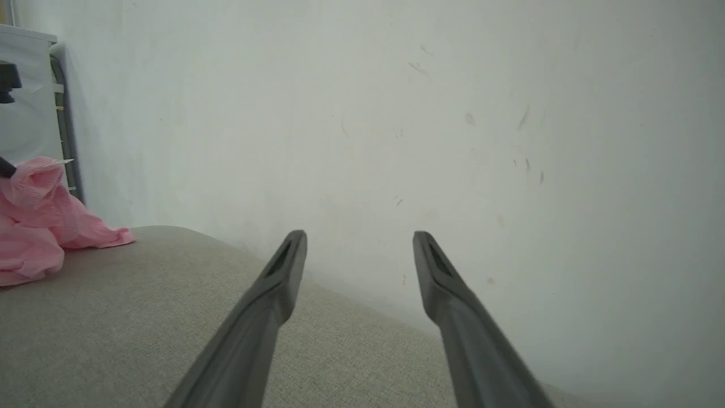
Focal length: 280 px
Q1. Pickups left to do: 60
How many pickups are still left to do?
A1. 60 pickups

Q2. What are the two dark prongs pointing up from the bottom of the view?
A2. The gripper's fingers

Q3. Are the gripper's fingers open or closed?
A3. Open

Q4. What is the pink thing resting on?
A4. It is resting on a grey-beige, fabric-like surface.

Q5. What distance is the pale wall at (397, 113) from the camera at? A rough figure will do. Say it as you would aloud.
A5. four hundred thirteen millimetres

